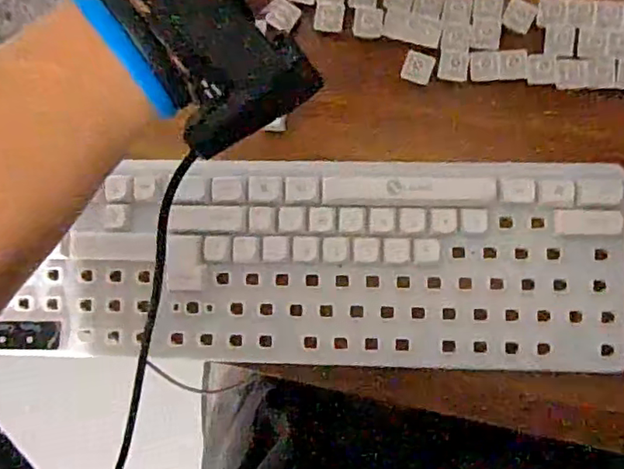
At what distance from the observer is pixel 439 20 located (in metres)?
0.370

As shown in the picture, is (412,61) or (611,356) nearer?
(611,356)

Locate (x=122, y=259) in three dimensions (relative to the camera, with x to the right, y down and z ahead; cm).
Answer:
(-12.3, 1.7, 36.6)

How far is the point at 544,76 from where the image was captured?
0.362 meters

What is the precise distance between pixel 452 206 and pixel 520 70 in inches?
3.76

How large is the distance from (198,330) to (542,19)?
0.291 metres

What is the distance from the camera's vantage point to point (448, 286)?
0.348 m

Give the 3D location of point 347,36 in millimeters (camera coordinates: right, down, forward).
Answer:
(23, -125, 378)

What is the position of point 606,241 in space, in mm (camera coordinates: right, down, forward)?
(180, 5, 342)

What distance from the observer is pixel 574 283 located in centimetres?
34.1

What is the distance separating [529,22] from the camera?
1.201ft

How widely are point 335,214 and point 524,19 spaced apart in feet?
0.554

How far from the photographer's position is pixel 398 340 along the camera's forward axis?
34.7cm

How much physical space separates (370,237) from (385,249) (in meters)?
0.012

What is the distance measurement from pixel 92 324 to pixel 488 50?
308 millimetres

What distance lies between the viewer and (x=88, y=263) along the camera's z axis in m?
0.367

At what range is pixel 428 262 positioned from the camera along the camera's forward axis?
0.350 metres

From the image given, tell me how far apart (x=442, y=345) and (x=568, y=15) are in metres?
0.220

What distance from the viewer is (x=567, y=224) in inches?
13.59
